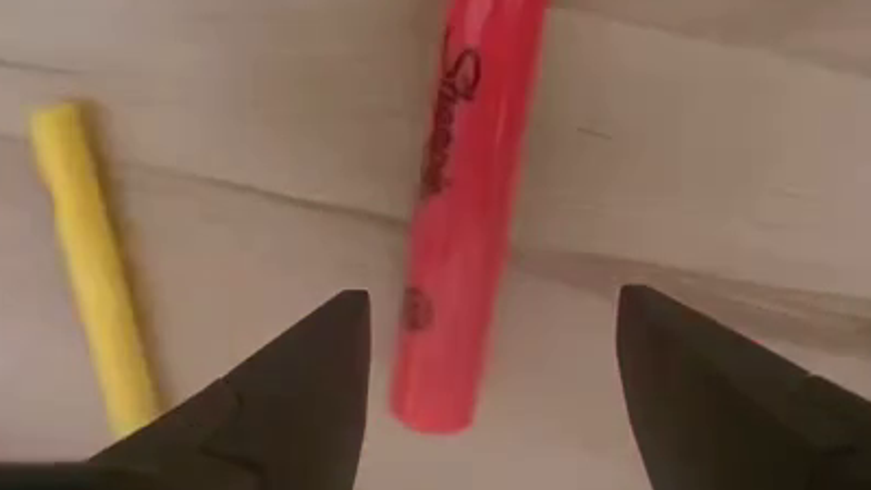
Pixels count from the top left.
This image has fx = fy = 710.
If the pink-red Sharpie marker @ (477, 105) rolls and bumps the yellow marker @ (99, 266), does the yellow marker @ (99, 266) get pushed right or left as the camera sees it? Left
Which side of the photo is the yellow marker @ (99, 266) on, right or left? Left
